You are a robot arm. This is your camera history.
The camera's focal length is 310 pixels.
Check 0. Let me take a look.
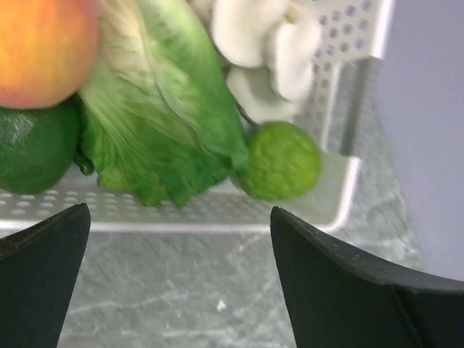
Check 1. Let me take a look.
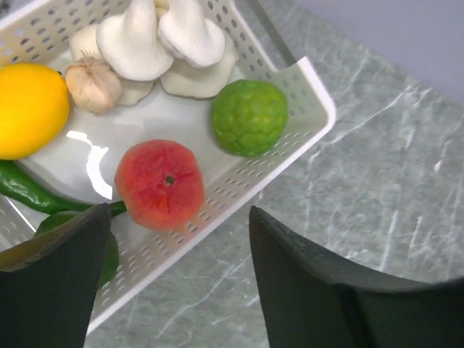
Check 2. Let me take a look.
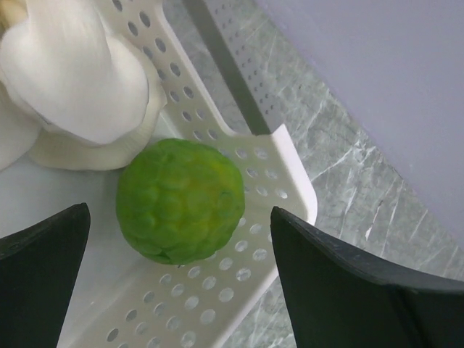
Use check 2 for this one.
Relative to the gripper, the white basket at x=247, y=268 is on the right.
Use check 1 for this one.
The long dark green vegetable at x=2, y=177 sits 19 cm from the gripper's fingertips.
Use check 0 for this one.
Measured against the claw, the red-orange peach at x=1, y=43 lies left.
